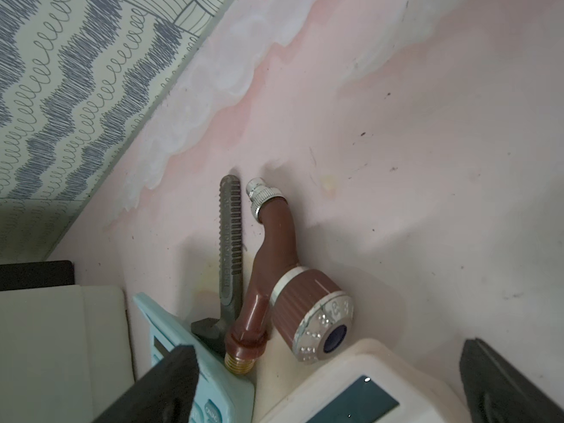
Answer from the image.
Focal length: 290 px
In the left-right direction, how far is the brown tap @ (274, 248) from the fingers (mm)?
Close to 31 mm to the left.
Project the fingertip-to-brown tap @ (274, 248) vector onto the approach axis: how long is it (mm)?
74 mm ahead.
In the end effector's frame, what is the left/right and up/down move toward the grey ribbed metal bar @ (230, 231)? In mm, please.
It's 74 mm to the left and 35 mm down in the gripper's frame.
